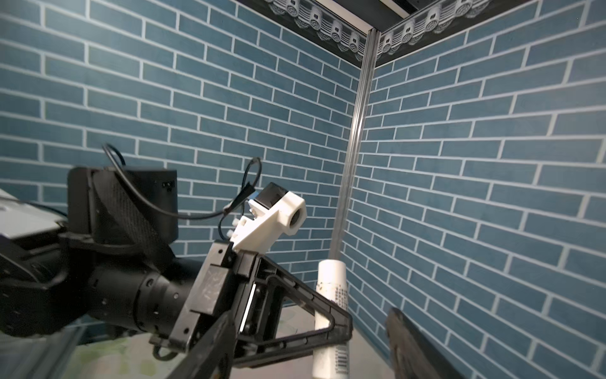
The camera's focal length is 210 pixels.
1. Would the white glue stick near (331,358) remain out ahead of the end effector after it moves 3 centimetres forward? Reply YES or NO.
NO
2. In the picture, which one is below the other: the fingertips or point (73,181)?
the fingertips
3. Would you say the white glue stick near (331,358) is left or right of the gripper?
right
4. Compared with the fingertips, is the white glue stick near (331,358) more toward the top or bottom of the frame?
bottom
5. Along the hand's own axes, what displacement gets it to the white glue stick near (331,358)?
1.6 centimetres right, 6.3 centimetres down, 1.9 centimetres forward
